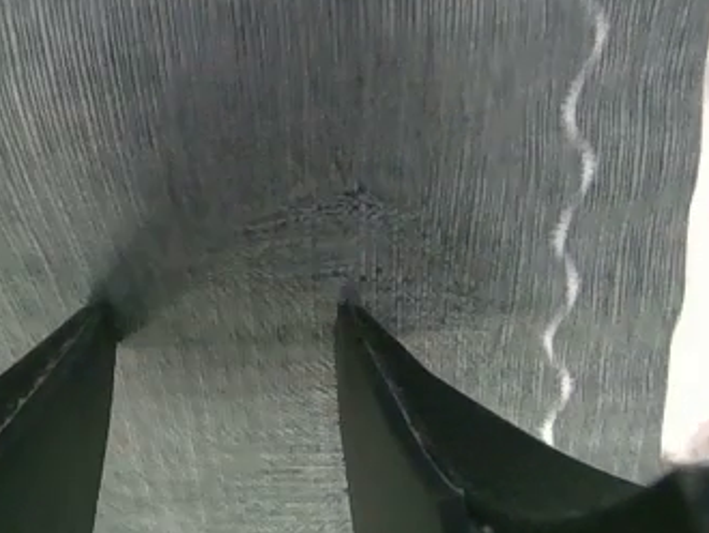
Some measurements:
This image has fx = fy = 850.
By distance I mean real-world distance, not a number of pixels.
Between the point at [61, 312] and the point at [379, 512], the distance is 77 millimetres.
Between the point at [493, 422] and the point at [46, 127], the distance is 82 millimetres.
Between the point at [319, 215] and the point at [540, 428], the distance is 64 millimetres.
The distance between the lens and the point at [652, 211] is 144 millimetres.
Looking through the camera, the point at [61, 312] is about 152 millimetres away.
The camera sees the point at [540, 428] at a depth of 171 millimetres.
Of the point at [493, 422] and the point at [319, 215], the camera is closer to the point at [493, 422].
